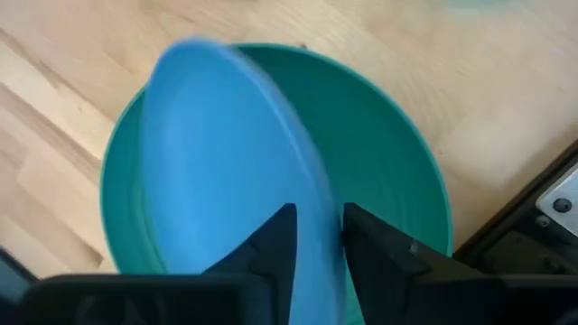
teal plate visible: yes
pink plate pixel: not found
